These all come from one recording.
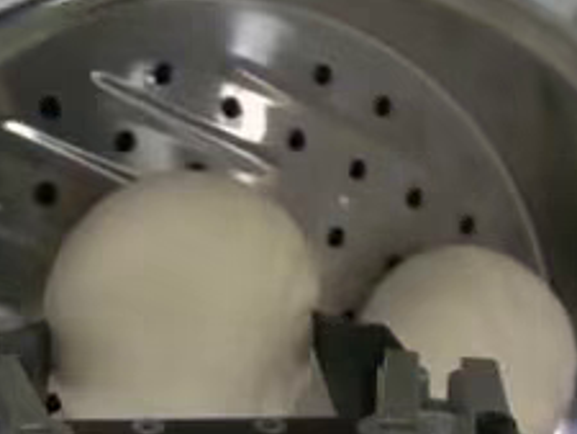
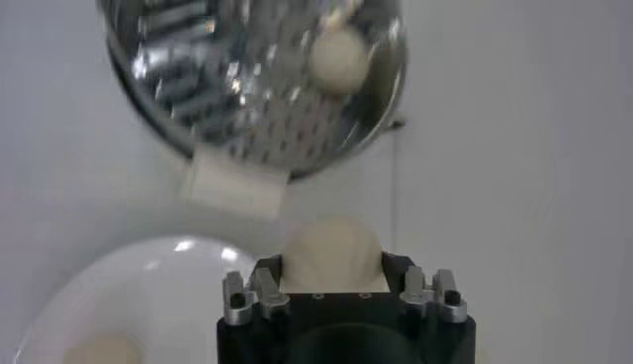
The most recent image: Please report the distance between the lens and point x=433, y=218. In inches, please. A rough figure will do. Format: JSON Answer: {"result_in": 25}
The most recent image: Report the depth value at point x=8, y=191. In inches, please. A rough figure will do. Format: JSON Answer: {"result_in": 14}
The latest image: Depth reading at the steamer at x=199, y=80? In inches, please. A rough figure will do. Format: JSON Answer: {"result_in": 13}
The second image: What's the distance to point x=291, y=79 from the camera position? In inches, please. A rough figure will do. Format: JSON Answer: {"result_in": 15}
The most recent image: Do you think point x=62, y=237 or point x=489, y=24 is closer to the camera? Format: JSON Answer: {"result": "point x=62, y=237"}
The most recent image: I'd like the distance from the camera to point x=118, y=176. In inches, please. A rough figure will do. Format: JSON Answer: {"result_in": 16}
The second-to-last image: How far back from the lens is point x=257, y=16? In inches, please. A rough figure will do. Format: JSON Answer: {"result_in": 10}
